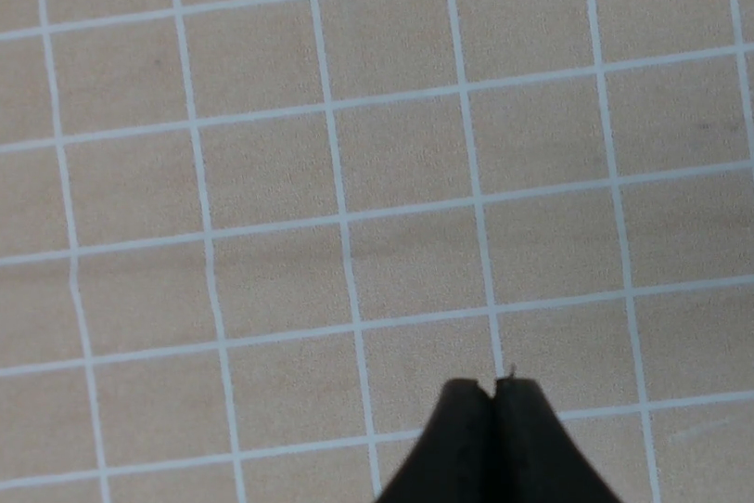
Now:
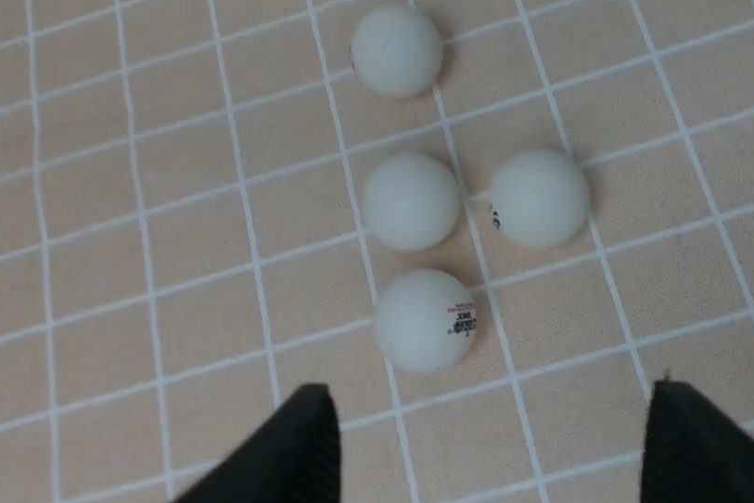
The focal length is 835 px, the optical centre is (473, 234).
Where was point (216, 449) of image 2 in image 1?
[95, 3]
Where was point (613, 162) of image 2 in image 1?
out of view
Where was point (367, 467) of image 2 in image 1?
[271, 46]
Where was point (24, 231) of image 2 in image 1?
out of view
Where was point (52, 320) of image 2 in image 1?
out of view
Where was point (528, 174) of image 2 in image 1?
out of view
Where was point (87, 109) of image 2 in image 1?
out of view
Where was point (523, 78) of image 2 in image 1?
out of view
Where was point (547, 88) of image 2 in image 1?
out of view
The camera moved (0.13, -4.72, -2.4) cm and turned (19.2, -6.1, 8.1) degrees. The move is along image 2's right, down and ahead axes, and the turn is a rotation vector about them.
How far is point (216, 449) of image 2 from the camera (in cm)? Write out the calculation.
Match in image 1: (95, 3)
Lens distortion: small
With the camera's turn undone = (95, 3) rotated by (-19.2, 6.1, -8.1) degrees = (198, 337)
Disparity in y = 337 - 449 = -112 px
Pixels from centre = 337 - 234 = 103 px
Depth = (focal length × move down - pixels from centre × move ahead) / disparity = (835 × (-4.72) - 103 × (-2.4)) / (-112) = (-3941.2 - (-247.2)) / (-112) = -3694 / (-112) = 33.0 cm
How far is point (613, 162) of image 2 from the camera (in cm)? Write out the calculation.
Match in image 1: out of view, so can't triangulate
Estimated depth ≈ 35.3 cm
